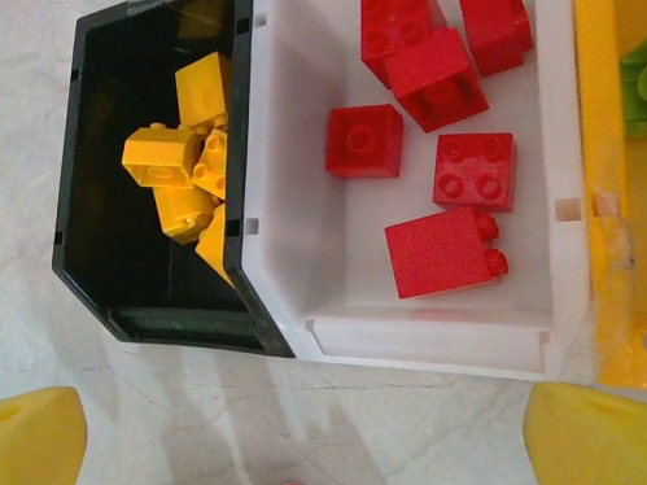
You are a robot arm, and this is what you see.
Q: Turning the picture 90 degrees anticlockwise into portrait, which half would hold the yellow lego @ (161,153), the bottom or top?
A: bottom
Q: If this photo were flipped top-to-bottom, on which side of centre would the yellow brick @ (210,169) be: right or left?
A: left
